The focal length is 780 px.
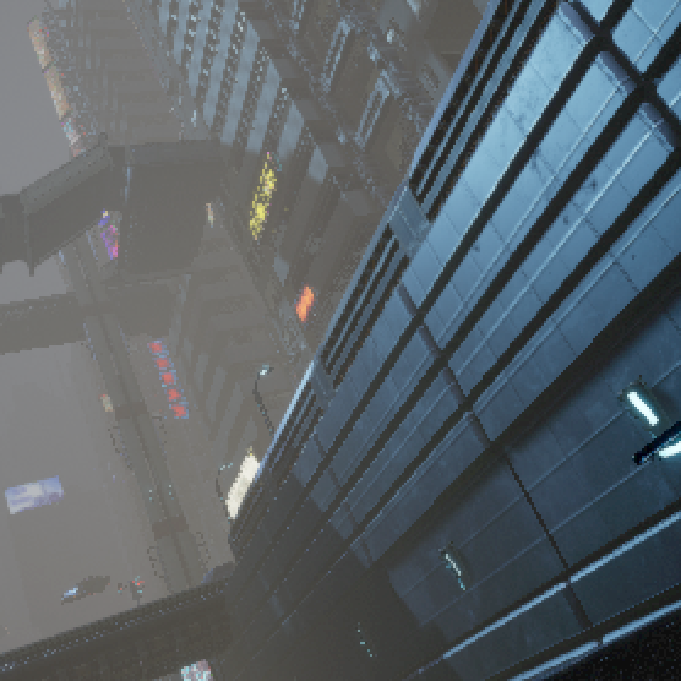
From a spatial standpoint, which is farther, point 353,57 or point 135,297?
point 135,297

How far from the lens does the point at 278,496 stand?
22399mm

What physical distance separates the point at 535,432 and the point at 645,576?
272 centimetres

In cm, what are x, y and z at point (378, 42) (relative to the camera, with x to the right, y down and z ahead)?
(158, -1237, 3264)

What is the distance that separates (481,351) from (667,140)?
4.78 meters

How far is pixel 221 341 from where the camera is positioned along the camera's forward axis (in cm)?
6172

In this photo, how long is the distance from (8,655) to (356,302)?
706 inches

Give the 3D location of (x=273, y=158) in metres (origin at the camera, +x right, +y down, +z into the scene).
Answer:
(-3.47, -9.42, 40.46)

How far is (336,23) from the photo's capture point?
38609mm

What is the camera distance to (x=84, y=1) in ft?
254

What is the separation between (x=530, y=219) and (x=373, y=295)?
18.4 ft

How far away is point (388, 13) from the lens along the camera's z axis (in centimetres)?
3485

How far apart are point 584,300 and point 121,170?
4158cm

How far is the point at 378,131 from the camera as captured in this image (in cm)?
3446

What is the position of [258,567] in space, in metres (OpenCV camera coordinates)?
(-2.66, 7.35, 25.39)

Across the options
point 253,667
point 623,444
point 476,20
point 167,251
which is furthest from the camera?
point 167,251

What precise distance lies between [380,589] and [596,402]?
9.03 m

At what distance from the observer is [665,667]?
8.34 m

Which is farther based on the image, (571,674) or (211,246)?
(211,246)

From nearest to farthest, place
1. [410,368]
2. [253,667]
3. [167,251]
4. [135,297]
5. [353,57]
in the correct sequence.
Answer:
1. [410,368]
2. [253,667]
3. [353,57]
4. [167,251]
5. [135,297]

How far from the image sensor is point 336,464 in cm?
1857

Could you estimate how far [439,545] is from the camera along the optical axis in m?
15.6

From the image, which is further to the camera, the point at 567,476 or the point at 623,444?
the point at 567,476
